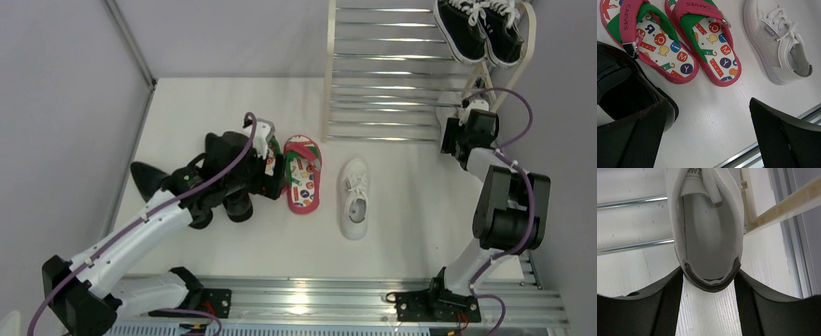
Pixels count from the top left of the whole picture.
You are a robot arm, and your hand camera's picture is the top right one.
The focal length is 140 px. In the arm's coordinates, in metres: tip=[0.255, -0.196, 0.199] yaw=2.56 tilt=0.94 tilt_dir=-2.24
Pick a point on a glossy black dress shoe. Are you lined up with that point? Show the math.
Glossy black dress shoe: pixel (621, 91)
Spot straight below the gripper: (700, 96)
Offset right in the picture ≈ -0.165 m
Offset up in the picture ≈ 0.013 m
Picture right, in the arm's axes = (cos(yaw), sin(yaw)) = (cos(2.56), sin(2.56)) = (-0.836, 0.549)
Picture up, in the arm's axes = (-sin(yaw), cos(yaw)) = (-0.549, -0.836)
Move = offset right × picture right + offset up × picture up = -0.165 × (-0.836, 0.549) + 0.013 × (-0.549, -0.836) = (0.131, -0.101) m
New position = tip + move = (0.255, -0.196) + (0.131, -0.101) = (0.386, -0.297) m
Distance to move = √(0.131² + (-0.101)²) = 0.165 m
Lined up (within 0.02 m)? 0.165 ≥ 0.02, so no
